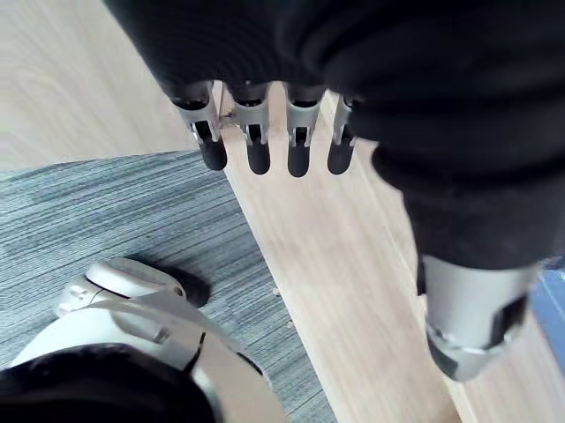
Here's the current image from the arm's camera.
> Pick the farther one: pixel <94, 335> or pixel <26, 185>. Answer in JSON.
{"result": "pixel <26, 185>"}
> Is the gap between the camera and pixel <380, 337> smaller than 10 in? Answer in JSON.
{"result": false}
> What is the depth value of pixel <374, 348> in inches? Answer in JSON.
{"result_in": 23.9}
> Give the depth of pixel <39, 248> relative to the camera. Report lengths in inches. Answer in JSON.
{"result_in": 20.0}
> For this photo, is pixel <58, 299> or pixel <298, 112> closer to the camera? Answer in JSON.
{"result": "pixel <298, 112>"}
